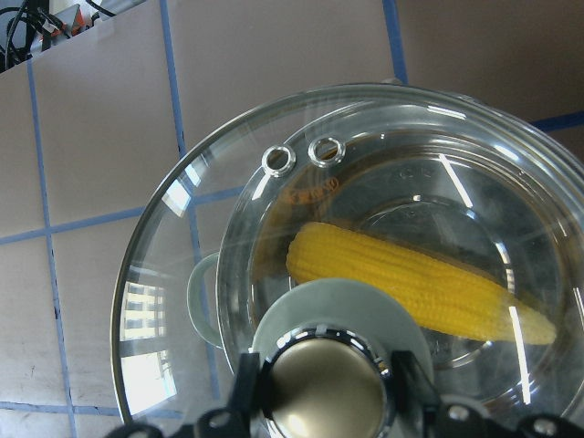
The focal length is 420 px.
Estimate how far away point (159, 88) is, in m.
0.482
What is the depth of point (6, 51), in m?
0.625
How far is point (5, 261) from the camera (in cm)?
60.8
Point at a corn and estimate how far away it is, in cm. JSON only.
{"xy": [421, 282], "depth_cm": 23.2}
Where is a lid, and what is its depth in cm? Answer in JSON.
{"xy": [182, 275], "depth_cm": 24.3}
